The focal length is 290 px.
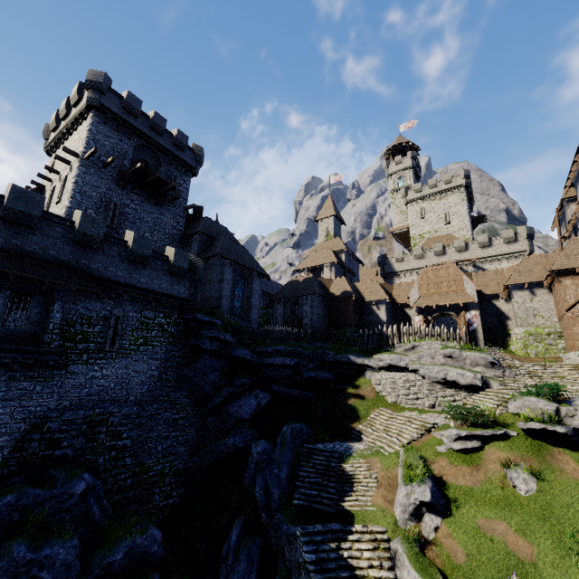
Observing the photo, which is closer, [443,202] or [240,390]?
[240,390]

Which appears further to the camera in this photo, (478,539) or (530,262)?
(530,262)

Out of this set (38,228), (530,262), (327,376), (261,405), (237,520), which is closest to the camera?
(38,228)

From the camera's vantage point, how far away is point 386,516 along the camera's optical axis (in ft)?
44.5

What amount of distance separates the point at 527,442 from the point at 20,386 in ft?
81.9

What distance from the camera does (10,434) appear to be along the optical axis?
13.5m

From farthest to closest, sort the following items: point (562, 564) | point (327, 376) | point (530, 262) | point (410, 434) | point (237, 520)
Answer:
1. point (530, 262)
2. point (327, 376)
3. point (410, 434)
4. point (237, 520)
5. point (562, 564)

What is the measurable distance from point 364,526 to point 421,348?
46.7 ft

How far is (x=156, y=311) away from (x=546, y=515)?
22.8m

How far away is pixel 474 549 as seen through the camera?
11461 millimetres

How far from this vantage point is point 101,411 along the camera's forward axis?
16.5 meters

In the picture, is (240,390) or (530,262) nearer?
(240,390)

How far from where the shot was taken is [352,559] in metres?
12.3

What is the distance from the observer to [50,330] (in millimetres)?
15148

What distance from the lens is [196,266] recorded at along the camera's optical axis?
904 inches

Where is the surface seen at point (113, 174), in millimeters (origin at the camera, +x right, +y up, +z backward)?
(-15015, 9843, -24703)

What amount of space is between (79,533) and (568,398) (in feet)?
83.3

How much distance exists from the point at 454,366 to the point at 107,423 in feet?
76.7

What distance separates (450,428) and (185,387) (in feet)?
56.0

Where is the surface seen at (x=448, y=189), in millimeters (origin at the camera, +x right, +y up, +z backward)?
(28981, 18248, -52844)

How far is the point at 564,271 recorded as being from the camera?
23.5 metres

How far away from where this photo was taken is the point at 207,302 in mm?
25078

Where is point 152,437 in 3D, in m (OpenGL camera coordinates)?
(-8.69, -9.38, -18.36)
